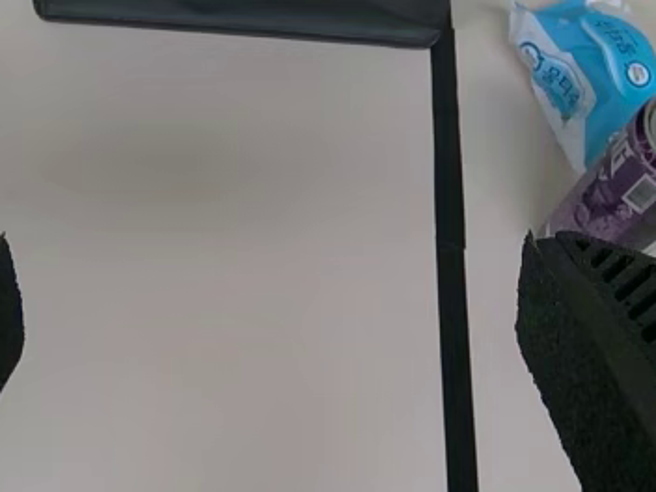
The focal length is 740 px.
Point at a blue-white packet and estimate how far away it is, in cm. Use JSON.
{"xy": [595, 68], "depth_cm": 47.0}
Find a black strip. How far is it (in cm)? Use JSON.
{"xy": [446, 133], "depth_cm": 50.4}
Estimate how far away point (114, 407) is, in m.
0.41
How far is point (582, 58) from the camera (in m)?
0.48
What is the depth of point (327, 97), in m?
0.51
